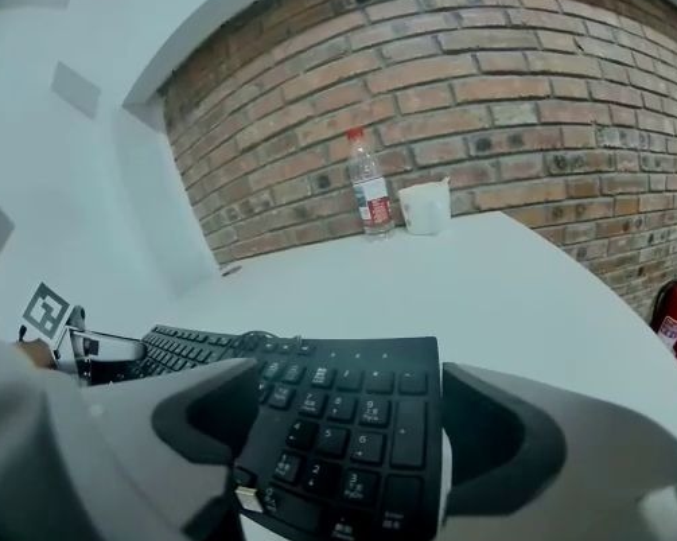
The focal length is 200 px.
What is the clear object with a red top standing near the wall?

A plastic bottle

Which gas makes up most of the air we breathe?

Nitrogen

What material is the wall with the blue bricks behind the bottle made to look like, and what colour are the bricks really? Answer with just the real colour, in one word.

Brown

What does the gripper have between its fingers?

It has one end of a black keyboard between its fingers.

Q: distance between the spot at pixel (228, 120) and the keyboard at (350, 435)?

Approximately 68.5 cm

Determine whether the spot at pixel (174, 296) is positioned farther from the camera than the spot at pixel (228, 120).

Yes

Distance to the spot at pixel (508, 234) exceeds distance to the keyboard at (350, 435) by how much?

Approximately 17.4 cm

